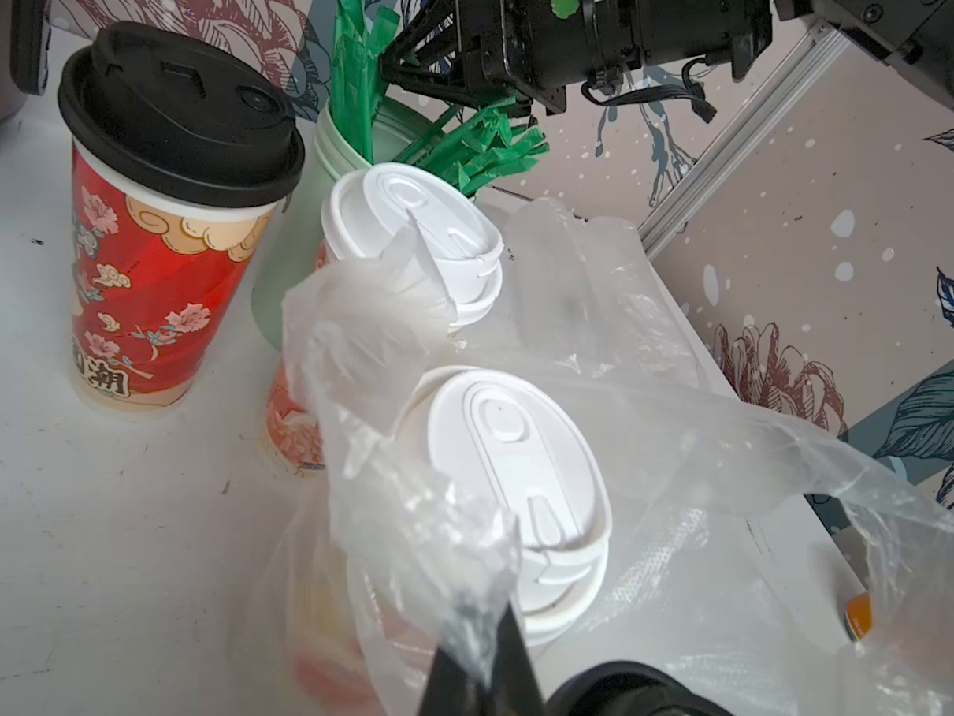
The distance separating the white lid at pixel (380, 198) from the fingertips is 16.9 cm.
Measured against the claw, the cup at pixel (187, 139) lies left.
Counting only the direction the gripper points, the cup at pixel (187, 139) is ahead of the jaw tips by 13.1 cm.
Measured in the wrist cam image, the cup at pixel (187, 139)'s vertical distance from the end effector's aim line is 5.5 cm up.
